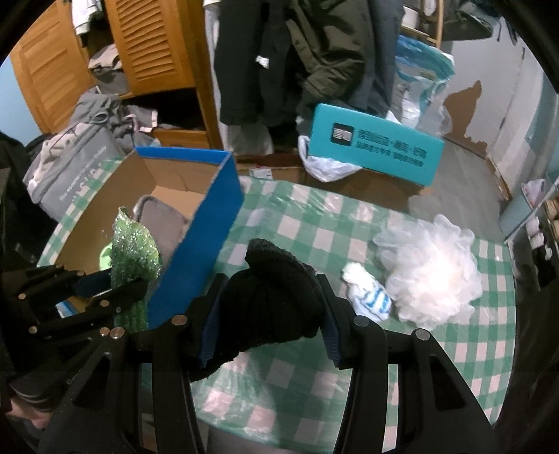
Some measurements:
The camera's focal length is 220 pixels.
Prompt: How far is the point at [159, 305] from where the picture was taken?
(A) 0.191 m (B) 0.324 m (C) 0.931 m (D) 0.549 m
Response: A

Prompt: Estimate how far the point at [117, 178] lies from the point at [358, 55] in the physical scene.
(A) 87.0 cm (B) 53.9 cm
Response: B

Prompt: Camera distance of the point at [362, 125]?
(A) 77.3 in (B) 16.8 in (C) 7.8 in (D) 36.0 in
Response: B

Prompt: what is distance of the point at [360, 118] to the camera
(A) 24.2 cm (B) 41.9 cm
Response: B

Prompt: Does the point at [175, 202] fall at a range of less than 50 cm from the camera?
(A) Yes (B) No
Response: A

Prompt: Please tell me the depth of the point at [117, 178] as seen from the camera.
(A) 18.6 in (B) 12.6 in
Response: B

